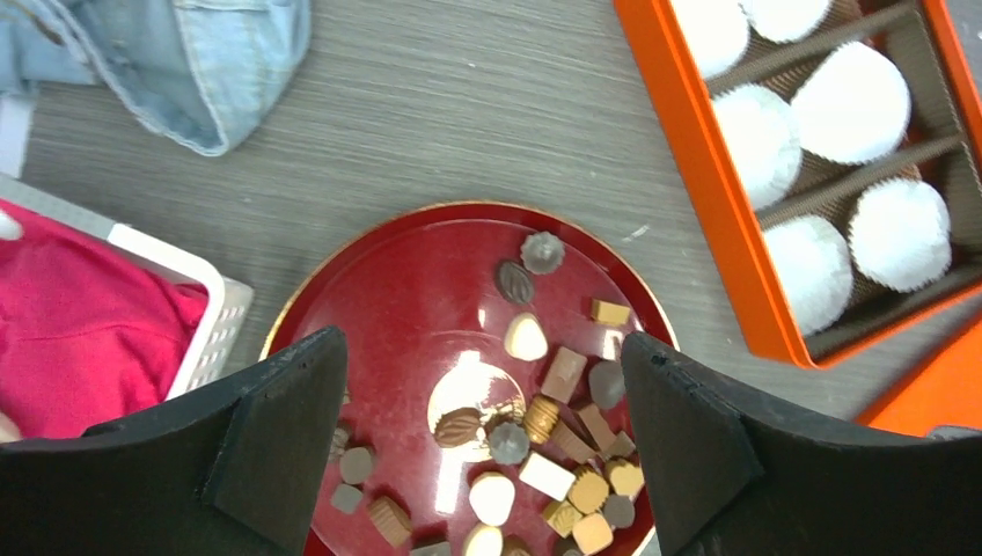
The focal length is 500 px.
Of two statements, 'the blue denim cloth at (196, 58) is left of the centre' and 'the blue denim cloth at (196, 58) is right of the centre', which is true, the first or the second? the first
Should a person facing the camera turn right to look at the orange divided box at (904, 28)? no
